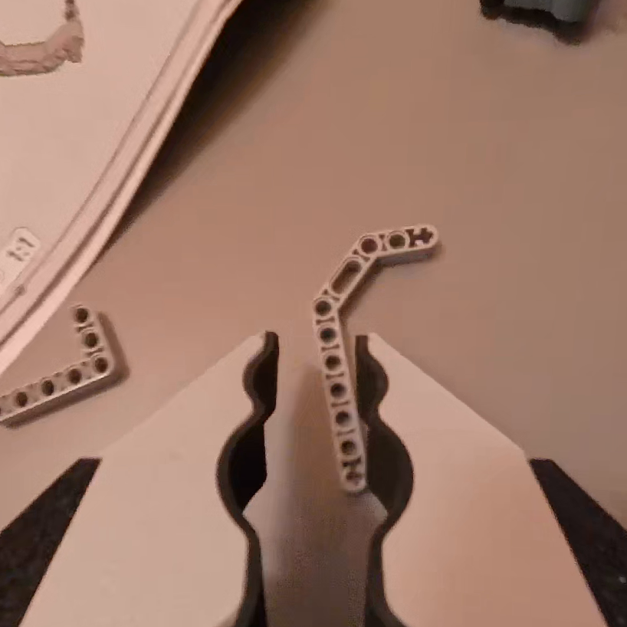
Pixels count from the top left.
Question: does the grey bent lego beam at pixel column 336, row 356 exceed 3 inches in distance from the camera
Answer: yes

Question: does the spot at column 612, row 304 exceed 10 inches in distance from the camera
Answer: no

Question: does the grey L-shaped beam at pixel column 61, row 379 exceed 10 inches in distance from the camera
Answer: no

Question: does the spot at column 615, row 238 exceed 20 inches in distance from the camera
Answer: no

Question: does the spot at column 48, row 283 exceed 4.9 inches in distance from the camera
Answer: yes

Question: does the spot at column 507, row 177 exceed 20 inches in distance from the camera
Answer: no

